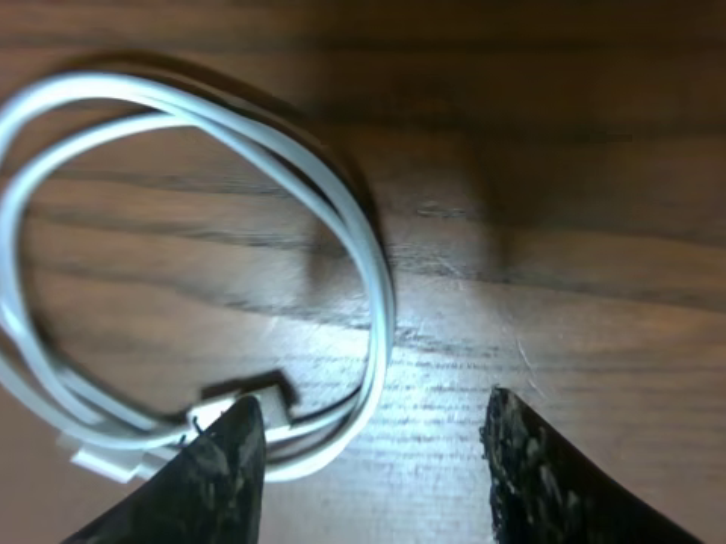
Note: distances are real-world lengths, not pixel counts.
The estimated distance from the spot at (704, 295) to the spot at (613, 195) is 33mm.
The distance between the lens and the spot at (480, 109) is 102mm.
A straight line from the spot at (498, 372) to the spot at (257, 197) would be 74mm long.
